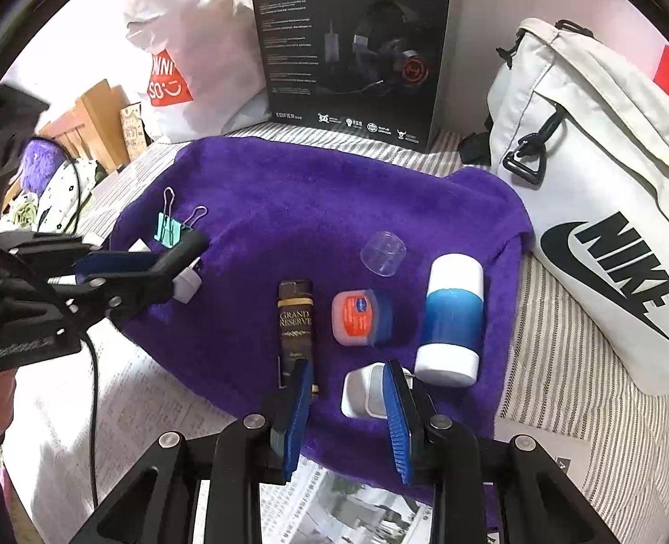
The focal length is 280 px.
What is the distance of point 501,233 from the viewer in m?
0.18

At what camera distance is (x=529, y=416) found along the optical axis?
0.449 ft

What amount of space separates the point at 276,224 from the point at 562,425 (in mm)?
274

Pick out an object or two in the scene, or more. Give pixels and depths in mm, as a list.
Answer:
- lighter (296,323): 171 mm
- purple towel (319,204): 243 mm

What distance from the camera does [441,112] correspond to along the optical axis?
31.1cm

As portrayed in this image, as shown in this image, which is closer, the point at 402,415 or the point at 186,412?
the point at 402,415

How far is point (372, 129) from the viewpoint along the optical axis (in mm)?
298

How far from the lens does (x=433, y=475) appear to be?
0.06m

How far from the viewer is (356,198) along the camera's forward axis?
23.8cm

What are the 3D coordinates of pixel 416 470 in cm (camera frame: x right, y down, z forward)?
(2.1, 5.2, 5.9)

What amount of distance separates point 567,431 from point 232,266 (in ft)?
0.93

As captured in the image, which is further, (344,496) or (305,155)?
(305,155)

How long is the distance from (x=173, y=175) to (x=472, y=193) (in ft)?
0.94

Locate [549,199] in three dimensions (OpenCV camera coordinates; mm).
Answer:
(155, -57, 159)

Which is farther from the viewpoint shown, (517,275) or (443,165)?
(443,165)

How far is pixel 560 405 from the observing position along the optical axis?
0.450ft

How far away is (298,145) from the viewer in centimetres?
24.4

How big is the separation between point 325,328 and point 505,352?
0.11 metres
